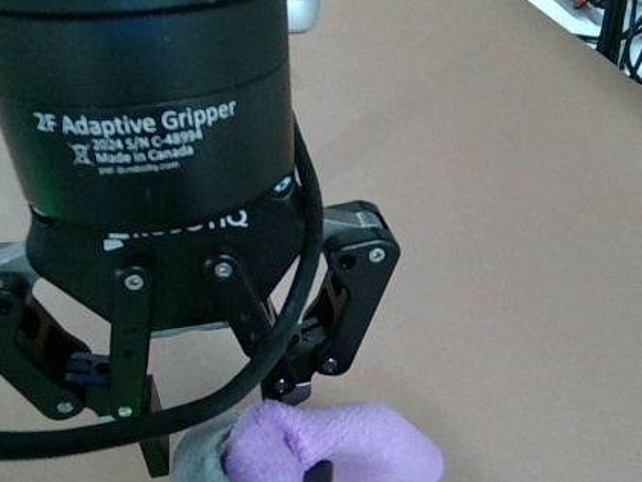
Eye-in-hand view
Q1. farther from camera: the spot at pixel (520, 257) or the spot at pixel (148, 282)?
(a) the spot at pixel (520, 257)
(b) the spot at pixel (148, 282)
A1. (a) the spot at pixel (520, 257)

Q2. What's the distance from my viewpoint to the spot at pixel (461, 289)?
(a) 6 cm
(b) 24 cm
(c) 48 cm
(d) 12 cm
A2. (c) 48 cm

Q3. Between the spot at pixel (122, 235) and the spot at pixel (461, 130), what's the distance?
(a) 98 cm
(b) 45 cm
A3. (b) 45 cm

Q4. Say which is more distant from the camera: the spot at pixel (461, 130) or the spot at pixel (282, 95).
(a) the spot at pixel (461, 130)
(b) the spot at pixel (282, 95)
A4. (a) the spot at pixel (461, 130)

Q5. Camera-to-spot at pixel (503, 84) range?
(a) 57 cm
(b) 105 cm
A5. (a) 57 cm

